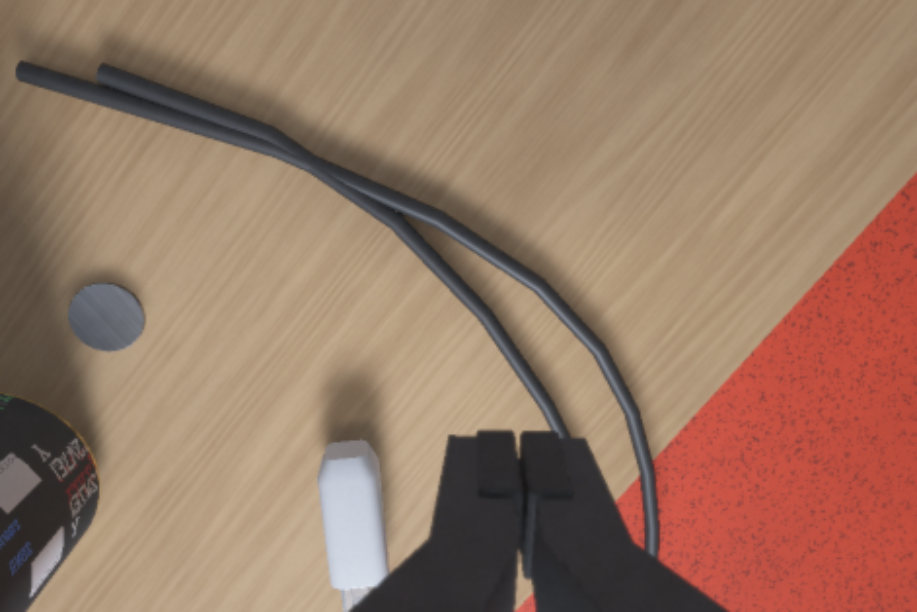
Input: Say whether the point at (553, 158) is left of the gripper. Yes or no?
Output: No.
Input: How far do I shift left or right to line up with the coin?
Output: Should be 0.101m to the left.
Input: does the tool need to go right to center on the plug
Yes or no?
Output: No.
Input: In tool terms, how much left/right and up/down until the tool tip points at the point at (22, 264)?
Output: 0.120m to the left and 0.015m up, then it's aligned.
